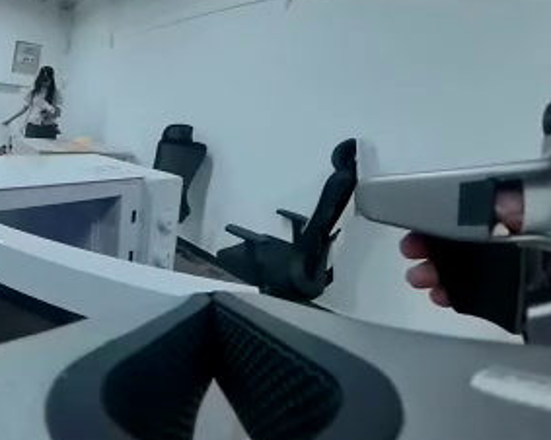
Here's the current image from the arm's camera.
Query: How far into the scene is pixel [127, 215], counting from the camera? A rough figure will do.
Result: 47 cm
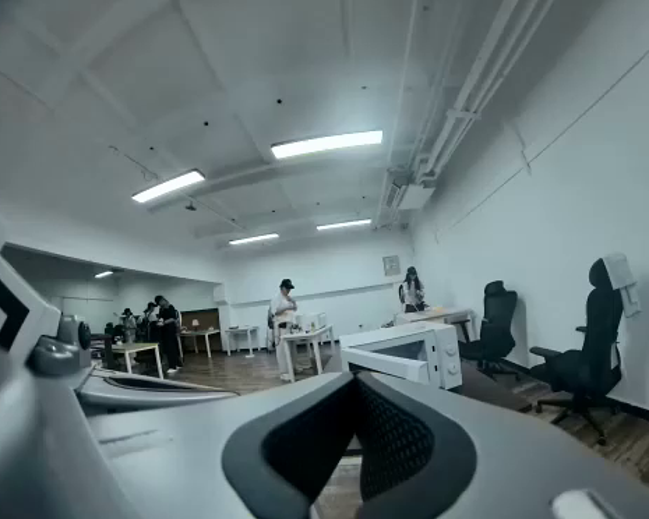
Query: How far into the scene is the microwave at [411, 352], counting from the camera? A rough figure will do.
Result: 77 cm
